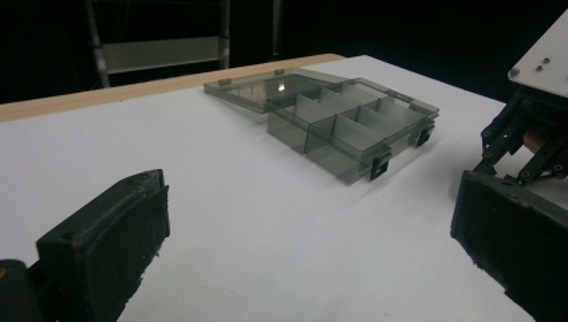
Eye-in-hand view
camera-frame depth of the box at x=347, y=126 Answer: The box at x=347, y=126 sits about 32.5 centimeters away.
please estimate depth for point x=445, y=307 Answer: Roughly 19.9 centimeters from the viewpoint.
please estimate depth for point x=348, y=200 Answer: The camera is 27.6 centimeters from point x=348, y=200.
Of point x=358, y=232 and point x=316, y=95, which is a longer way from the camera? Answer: Point x=316, y=95 is the more distant one.
